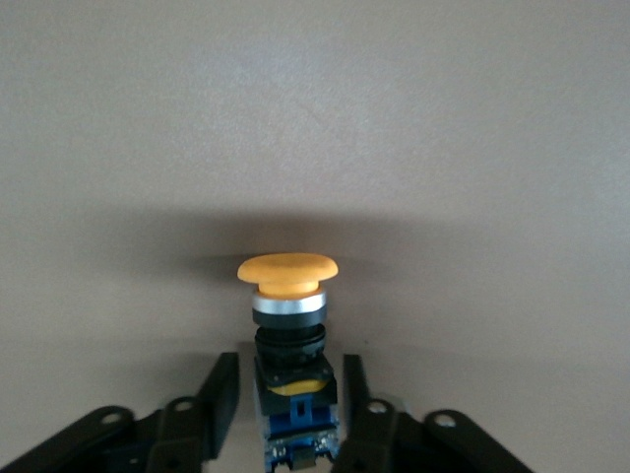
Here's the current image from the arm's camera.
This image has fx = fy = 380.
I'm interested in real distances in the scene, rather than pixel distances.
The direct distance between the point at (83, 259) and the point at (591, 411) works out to 25.0 centimetres.
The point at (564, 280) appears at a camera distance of 17.7 centimetres.
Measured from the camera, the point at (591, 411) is 18.7 centimetres away.
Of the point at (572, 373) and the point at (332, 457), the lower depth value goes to the point at (332, 457).
